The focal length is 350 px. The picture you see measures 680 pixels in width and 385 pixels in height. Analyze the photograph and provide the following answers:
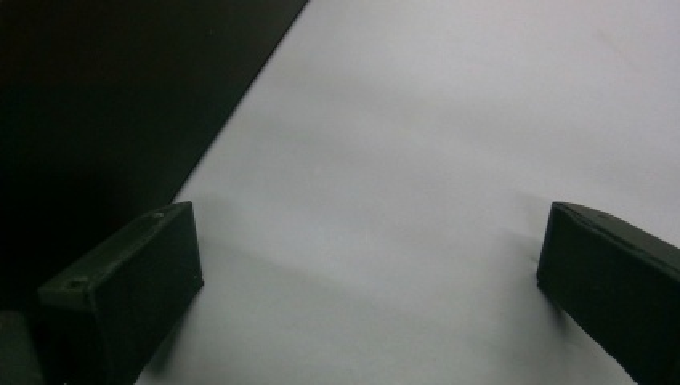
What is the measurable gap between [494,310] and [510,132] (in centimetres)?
7.1

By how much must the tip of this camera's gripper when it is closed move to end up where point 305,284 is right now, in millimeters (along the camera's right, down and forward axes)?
(-20, 25, 5)

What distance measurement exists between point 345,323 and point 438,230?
1.80 inches

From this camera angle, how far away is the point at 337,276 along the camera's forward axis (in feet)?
0.389

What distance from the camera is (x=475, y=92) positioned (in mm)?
149

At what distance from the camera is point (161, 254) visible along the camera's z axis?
0.241ft

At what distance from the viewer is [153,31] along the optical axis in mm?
99

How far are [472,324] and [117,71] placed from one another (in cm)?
12.8

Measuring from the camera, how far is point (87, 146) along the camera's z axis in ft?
0.298

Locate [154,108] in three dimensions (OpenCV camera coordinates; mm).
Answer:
(-57, -26, 107)

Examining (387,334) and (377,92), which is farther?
(377,92)

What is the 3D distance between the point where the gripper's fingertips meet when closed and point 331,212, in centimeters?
2.0

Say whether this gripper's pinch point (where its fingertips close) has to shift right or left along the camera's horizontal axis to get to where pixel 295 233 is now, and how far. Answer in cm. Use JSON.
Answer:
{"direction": "left", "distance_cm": 2.4}

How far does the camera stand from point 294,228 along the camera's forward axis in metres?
0.126

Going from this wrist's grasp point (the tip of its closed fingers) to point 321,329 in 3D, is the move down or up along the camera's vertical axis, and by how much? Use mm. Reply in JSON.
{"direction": "down", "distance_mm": 38}

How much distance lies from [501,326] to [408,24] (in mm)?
136

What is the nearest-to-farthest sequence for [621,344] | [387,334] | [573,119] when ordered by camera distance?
[621,344] → [387,334] → [573,119]

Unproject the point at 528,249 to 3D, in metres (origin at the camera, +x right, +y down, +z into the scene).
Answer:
(0.066, 0.020, 0.121)

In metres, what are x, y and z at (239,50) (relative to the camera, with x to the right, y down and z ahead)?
(-0.039, -0.056, 0.137)

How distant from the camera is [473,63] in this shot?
0.155 metres

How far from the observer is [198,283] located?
0.305ft

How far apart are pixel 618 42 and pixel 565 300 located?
140 millimetres

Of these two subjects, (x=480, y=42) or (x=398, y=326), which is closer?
(x=398, y=326)

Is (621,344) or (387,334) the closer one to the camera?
(621,344)

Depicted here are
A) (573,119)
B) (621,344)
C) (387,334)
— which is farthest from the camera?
(573,119)

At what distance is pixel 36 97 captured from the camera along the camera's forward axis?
7.7cm

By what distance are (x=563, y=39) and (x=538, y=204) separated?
88 millimetres
